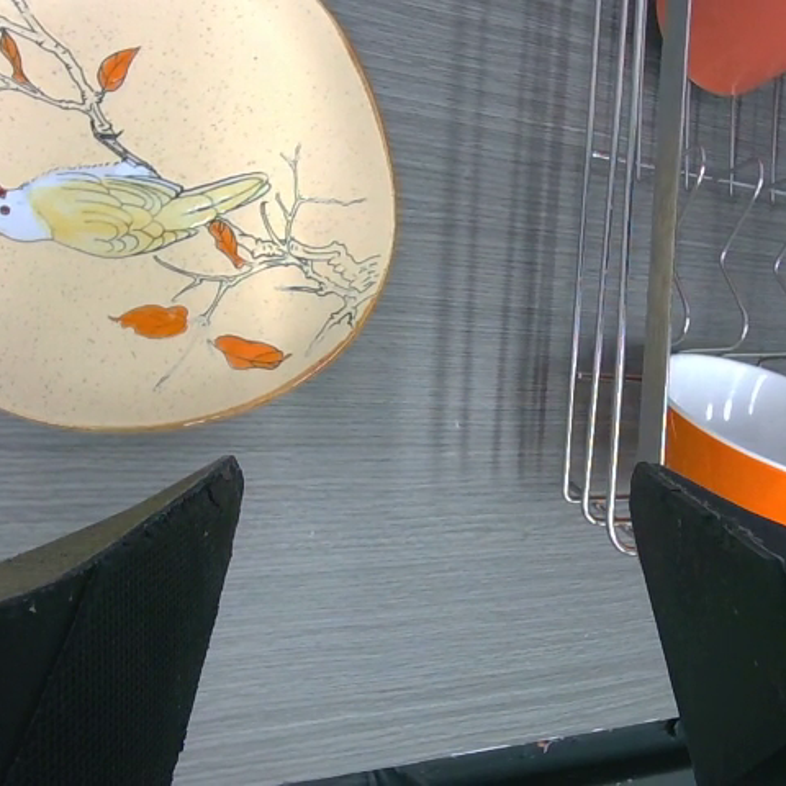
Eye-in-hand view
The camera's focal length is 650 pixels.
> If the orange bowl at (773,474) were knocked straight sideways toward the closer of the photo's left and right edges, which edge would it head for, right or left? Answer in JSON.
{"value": "right"}
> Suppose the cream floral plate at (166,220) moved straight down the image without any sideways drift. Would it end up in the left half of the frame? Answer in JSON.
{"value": "yes"}
